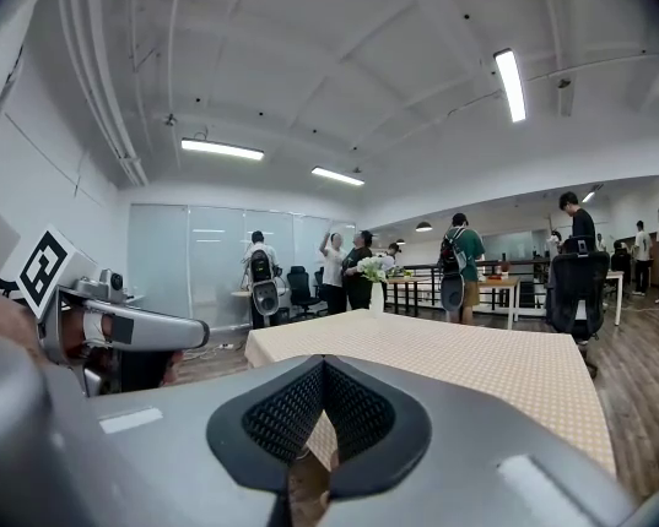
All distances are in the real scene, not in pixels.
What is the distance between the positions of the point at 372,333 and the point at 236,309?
3195mm

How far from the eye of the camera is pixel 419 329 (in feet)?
2.642

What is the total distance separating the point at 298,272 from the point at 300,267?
0.356ft

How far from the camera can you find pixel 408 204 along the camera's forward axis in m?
3.922

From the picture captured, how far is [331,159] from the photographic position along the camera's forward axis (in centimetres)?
386.7

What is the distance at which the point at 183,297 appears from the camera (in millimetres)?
2695

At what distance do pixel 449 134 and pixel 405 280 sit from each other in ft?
10.260

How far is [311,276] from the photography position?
167.23 inches

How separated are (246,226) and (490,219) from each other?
567.3 cm

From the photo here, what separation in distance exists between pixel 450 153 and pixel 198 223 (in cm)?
504.3

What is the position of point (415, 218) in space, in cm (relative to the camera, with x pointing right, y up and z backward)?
(197.2, 102.1, -397.8)

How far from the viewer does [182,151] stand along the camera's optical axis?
2619 millimetres

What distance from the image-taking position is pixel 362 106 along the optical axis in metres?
2.512

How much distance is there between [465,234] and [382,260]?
151.0cm

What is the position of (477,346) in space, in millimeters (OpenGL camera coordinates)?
(536, -300, -536)

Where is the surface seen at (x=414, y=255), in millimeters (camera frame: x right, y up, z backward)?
(3063, 281, -6385)

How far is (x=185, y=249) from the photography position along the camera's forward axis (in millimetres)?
2761

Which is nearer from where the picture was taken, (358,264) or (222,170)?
(358,264)

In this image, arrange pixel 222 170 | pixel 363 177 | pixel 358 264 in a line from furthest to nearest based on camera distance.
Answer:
pixel 363 177 > pixel 222 170 > pixel 358 264

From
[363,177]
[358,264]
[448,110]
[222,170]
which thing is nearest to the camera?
[358,264]

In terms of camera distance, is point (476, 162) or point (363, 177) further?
point (363, 177)

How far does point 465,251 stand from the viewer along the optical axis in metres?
1.786

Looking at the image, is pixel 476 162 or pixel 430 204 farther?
pixel 430 204
